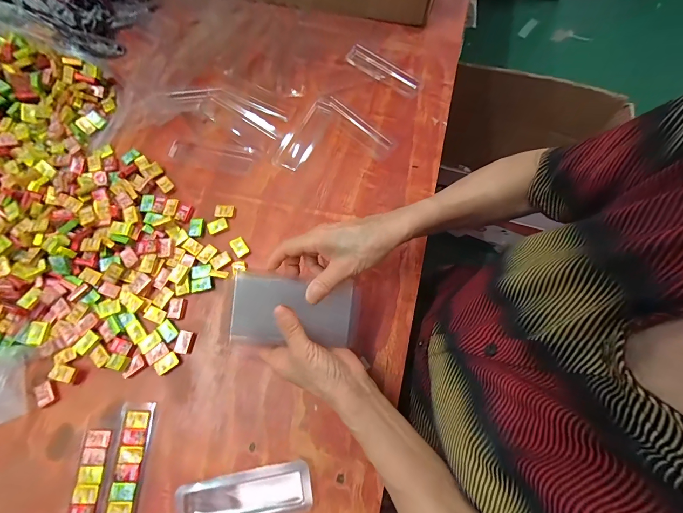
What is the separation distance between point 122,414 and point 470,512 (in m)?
0.371

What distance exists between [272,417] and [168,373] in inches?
5.27

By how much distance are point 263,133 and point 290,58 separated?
0.156 meters

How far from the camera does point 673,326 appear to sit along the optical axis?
0.551 ft

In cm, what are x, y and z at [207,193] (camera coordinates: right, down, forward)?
(-19.2, -9.0, 45.1)

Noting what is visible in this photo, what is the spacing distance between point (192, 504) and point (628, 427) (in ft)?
1.248

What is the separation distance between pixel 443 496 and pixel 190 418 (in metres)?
0.276

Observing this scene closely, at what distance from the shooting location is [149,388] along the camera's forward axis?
36.4 cm

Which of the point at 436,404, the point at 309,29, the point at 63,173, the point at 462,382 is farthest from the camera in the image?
the point at 309,29

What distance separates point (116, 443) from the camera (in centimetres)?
34.5

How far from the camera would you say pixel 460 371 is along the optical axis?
0.295m

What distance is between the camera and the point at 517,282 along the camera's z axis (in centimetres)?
28.0

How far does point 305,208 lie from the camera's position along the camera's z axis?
0.439 metres

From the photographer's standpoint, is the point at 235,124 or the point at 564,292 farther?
the point at 235,124

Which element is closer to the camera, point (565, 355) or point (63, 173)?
point (565, 355)

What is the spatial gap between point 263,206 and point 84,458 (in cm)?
35.2

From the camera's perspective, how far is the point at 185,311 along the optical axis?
0.394m

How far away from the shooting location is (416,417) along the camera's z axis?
0.388 meters

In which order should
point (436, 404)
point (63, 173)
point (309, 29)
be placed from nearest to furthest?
point (436, 404) → point (63, 173) → point (309, 29)

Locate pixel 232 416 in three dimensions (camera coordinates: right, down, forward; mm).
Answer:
(-125, 183, 361)

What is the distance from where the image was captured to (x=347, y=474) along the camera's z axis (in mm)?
339

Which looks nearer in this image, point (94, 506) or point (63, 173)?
point (94, 506)

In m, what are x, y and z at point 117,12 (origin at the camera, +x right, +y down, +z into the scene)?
(-0.391, -0.424, 0.547)
